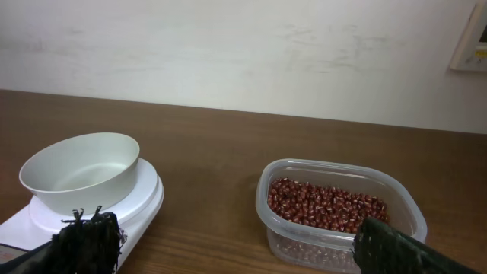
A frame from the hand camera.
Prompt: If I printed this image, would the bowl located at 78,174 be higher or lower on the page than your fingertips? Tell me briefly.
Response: The bowl located at 78,174 is higher in the image.

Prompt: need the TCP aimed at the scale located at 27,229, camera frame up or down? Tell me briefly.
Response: Down, in the camera frame.

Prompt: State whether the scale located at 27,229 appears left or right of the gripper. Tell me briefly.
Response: left

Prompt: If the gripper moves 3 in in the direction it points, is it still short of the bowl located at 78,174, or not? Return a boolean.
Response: True

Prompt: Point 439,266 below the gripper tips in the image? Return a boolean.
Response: True.

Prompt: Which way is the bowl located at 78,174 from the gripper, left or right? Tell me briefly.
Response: Confirmed: left.

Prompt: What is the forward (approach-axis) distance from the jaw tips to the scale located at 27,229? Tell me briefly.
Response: Roughly 5 in.

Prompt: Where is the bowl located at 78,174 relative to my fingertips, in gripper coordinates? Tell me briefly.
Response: Shift 9 in left, 4 in down and 8 in forward.

